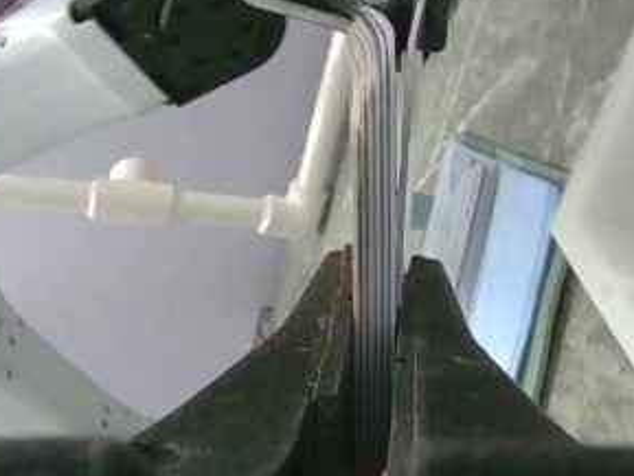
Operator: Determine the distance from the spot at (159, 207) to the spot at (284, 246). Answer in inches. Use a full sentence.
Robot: The distance separating the spot at (159, 207) and the spot at (284, 246) is roughly 8.4 inches.
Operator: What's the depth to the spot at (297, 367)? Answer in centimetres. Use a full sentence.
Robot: The distance between the lens and the spot at (297, 367) is 9.8 centimetres.
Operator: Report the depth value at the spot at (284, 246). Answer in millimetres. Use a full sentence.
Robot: The camera sees the spot at (284, 246) at a depth of 969 millimetres.
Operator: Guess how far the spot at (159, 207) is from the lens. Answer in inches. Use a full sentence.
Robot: From where the picture was taken, the spot at (159, 207) is about 30.7 inches away.
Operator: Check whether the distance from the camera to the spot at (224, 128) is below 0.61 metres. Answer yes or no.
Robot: No
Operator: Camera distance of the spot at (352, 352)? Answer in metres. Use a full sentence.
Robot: The spot at (352, 352) appears at a camera distance of 0.105 metres.
